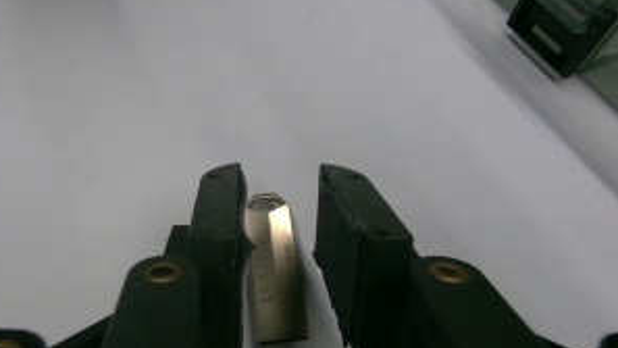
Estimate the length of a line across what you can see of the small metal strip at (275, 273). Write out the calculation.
Physical span ≈ 3.8 cm
Edges: (266, 195), (283, 340)
Span in pixels = sqrt((283 - 266)^2 + (340 - 195)^2) = 146 px
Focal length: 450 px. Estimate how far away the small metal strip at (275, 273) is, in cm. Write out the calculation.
Distance = focal length * physical span / span in pixels = 450 * 3.8 / 146 = 11.7 cm
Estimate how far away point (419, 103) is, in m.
0.142
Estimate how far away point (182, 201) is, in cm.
12.9
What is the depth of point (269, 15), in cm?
16.6
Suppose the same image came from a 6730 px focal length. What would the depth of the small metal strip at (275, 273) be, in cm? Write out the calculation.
Distance = focal length * physical span / span in pixels = 6730 * 3.8 / 146 = 175.2 cm
